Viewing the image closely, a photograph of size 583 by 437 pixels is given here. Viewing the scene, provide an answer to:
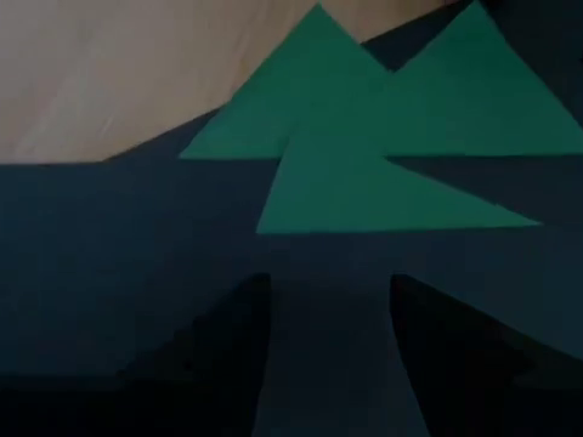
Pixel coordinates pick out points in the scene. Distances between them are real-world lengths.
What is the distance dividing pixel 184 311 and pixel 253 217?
0.034 metres

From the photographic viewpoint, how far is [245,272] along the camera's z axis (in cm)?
11.8

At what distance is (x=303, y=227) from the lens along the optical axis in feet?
0.404

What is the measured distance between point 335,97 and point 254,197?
0.146 ft

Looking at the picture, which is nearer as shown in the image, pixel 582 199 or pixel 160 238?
pixel 160 238

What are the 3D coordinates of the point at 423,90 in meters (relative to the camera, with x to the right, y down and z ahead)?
(0.047, -0.045, 0.139)

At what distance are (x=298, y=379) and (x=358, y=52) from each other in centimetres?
11.0

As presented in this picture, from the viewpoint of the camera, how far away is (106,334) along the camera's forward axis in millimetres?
111

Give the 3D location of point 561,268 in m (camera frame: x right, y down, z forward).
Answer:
(0.095, 0.018, 0.136)

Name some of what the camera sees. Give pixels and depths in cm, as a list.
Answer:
- top dark grey sheet (326, 340): 11.9 cm

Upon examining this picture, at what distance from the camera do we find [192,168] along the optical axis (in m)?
0.121

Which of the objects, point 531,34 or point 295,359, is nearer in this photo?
point 295,359

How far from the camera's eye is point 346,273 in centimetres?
12.3

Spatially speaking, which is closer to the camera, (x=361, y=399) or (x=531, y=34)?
(x=361, y=399)

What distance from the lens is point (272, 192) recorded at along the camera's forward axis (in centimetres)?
12.4

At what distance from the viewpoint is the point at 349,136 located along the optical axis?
0.132 metres

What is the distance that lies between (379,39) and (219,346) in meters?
0.122

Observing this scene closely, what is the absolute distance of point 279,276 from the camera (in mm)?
120
